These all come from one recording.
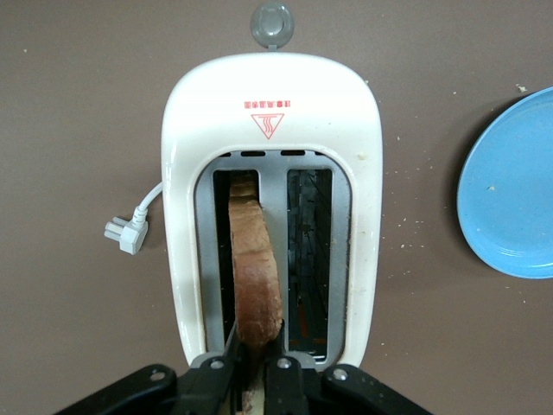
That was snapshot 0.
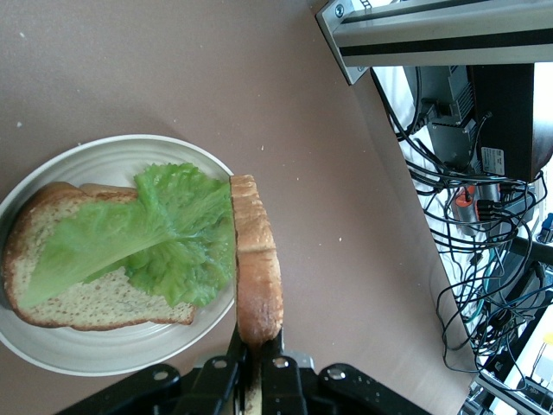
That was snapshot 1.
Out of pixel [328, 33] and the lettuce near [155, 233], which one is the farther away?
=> pixel [328, 33]
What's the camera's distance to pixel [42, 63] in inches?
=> 8.1
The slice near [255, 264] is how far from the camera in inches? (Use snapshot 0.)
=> 5.2
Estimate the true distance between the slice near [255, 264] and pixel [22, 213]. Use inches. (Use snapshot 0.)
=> 13.2
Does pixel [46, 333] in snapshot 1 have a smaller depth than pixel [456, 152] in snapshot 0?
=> Yes
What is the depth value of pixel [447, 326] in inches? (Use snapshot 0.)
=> 15.7
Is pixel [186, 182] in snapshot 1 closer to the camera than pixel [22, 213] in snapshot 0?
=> Yes
